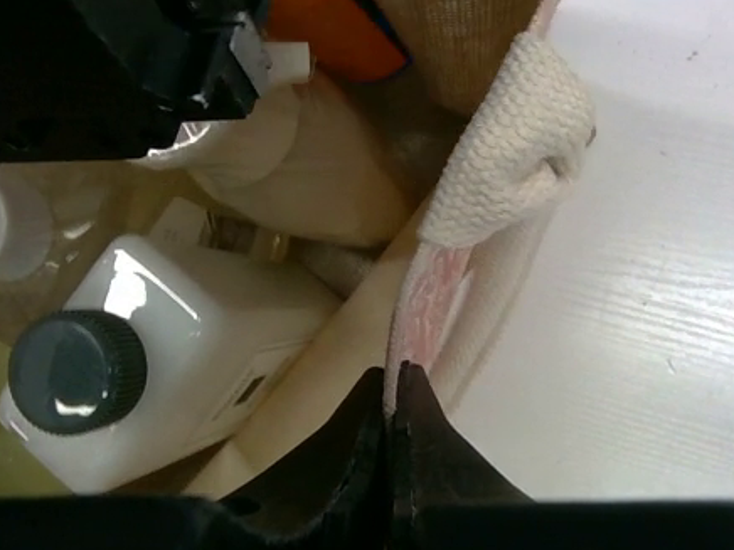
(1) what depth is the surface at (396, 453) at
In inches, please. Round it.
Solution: 4in
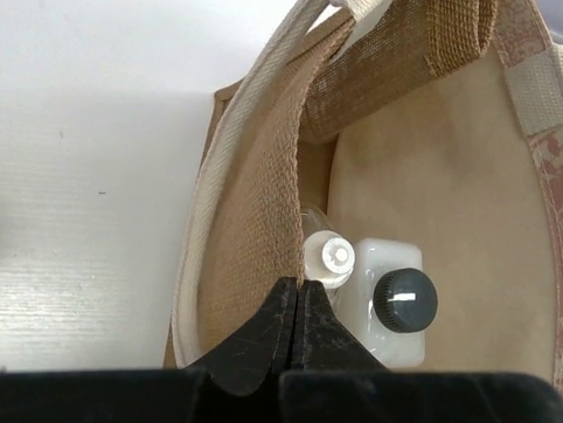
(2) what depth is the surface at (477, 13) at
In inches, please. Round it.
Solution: 8in
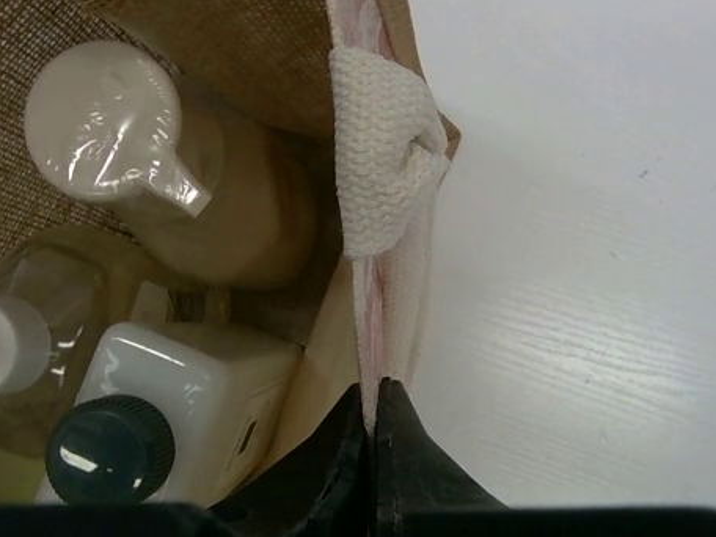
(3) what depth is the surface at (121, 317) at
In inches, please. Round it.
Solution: 9in
